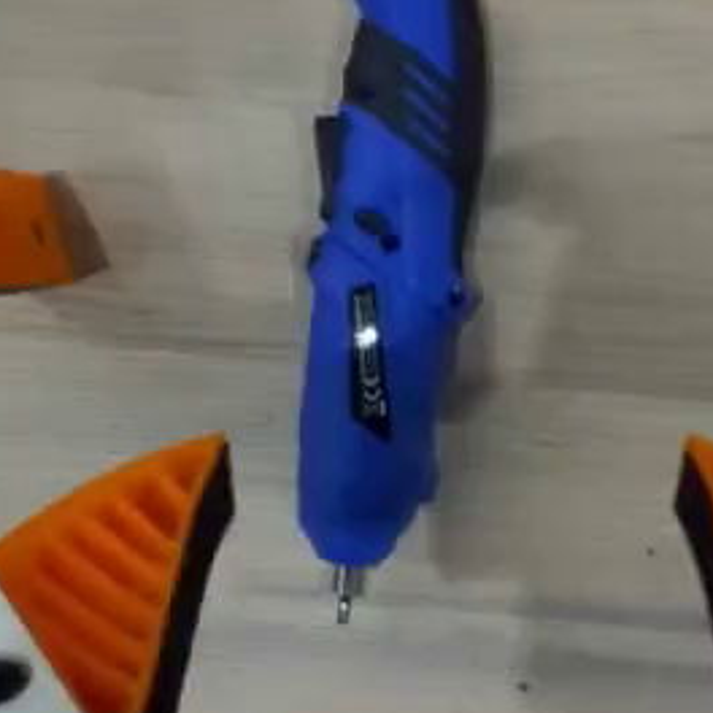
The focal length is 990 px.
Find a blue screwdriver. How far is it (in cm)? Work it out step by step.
Position in the image: (403, 130)
Endpoints: (312, 280), (471, 287)
Size in the image = sqrt((471 - 312)^2 + (287 - 280)^2) = 159 px
True size ≈ 5.3 cm
Distance from the camera = focal length * true size / size in the image = 990 * 5.3 / 159 = 33.0 cm
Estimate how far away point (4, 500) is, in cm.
37.4
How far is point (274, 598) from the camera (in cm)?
37.9
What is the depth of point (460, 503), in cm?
37.2
